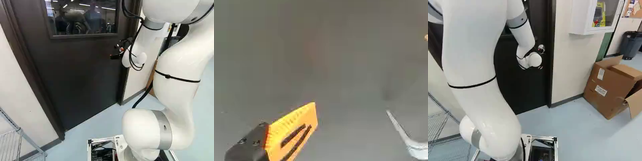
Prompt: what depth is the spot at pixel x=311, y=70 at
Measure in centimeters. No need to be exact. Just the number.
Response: 20

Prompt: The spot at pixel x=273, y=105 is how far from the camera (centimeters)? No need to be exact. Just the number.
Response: 24

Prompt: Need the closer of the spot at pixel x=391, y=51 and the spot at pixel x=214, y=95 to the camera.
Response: spot at pixel x=391, y=51

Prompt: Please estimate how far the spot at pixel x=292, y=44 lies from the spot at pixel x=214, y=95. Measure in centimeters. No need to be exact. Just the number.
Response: 10

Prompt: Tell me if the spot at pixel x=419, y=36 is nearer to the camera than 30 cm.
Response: yes

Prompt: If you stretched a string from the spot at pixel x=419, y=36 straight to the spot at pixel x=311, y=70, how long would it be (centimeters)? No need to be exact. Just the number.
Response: 11

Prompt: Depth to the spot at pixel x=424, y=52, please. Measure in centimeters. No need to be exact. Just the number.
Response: 16

